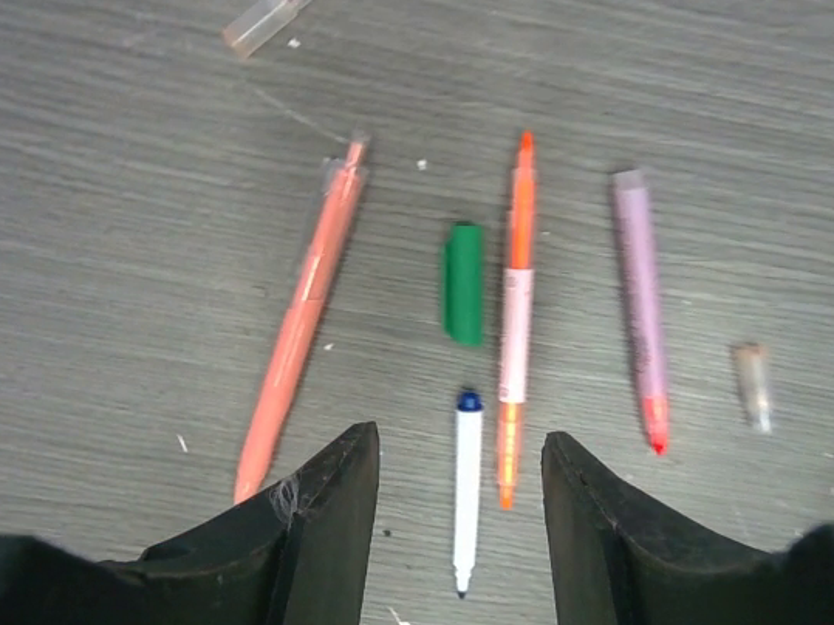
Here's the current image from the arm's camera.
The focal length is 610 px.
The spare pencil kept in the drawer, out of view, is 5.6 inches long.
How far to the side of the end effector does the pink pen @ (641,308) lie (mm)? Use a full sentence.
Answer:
The lateral offset of the pink pen @ (641,308) from the gripper fingertips is 64 millimetres right.
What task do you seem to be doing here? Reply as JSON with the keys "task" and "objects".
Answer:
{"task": "picking up or sorting", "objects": "pens and caps"}
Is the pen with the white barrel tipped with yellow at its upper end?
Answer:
No, it's dark blue.
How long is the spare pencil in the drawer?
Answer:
The spare pencil in the drawer is 5.6 inches long.
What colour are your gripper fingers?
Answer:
Black.
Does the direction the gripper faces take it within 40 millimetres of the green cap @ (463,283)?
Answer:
Yes
